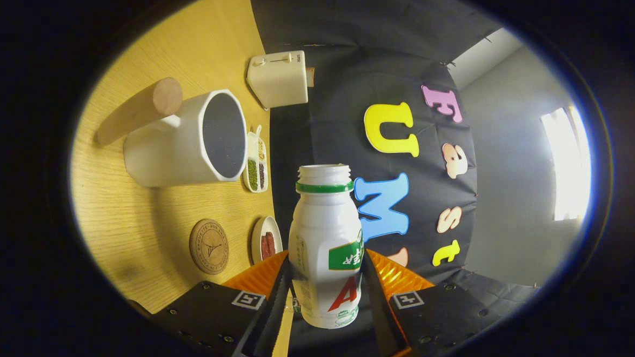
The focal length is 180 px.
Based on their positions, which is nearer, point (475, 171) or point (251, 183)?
point (251, 183)

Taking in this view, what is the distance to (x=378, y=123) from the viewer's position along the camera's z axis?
0.85 metres

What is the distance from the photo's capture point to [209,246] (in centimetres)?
20.9

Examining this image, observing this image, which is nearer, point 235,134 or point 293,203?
point 235,134

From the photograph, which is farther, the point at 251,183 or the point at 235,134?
the point at 251,183

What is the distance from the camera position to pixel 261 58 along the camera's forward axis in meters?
0.48

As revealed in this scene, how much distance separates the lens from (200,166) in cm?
10.4

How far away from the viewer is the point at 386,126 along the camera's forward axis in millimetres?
855

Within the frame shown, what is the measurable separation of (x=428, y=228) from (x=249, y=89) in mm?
1173

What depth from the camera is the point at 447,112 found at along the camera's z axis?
0.89 meters

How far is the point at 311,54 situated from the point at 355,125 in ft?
2.10

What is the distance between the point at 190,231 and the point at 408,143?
992 millimetres

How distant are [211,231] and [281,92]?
1.911ft

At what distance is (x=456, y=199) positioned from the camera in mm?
853

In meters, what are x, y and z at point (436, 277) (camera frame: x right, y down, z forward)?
(0.810, 0.786, 0.826)

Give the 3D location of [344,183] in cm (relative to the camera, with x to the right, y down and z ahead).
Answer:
(1.7, 0.4, 10.8)

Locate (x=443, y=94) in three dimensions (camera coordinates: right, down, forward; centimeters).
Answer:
(89.6, -71.4, 89.9)

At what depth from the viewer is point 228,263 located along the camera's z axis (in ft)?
0.82

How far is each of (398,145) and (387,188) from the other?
27.0 centimetres

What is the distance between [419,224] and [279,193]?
30.07 inches

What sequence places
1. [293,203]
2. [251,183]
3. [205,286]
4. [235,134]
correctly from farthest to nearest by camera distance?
1. [293,203]
2. [251,183]
3. [235,134]
4. [205,286]

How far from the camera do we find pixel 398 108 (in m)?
0.87

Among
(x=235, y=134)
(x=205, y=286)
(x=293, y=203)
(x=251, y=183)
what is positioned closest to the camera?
(x=205, y=286)
